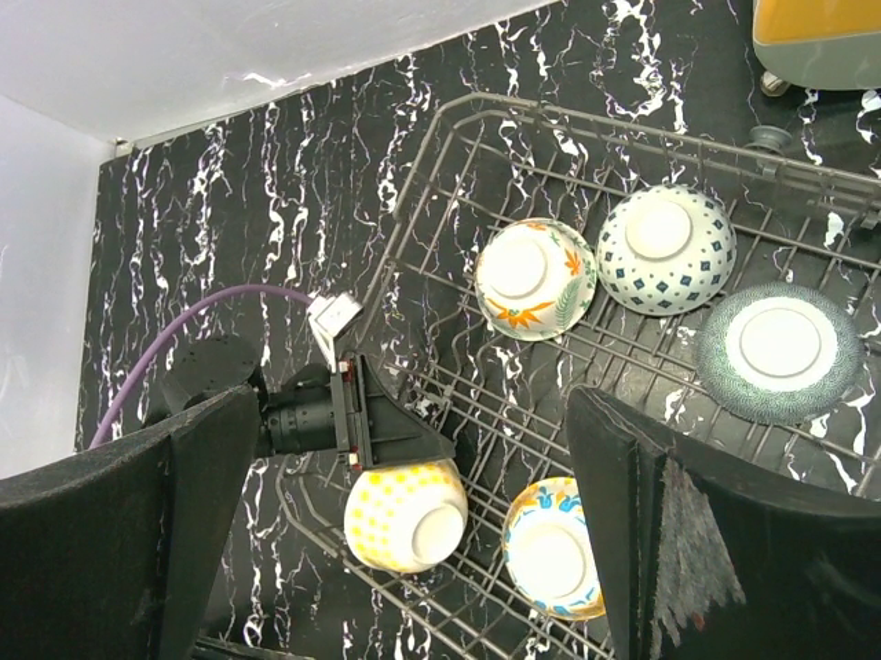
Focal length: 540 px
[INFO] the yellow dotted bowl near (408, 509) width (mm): 106
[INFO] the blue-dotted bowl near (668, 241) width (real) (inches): 4.3
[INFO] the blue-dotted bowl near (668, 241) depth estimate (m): 0.431
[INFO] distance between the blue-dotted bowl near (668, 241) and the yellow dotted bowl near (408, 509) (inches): 11.9
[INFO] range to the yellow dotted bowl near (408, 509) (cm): 44.6
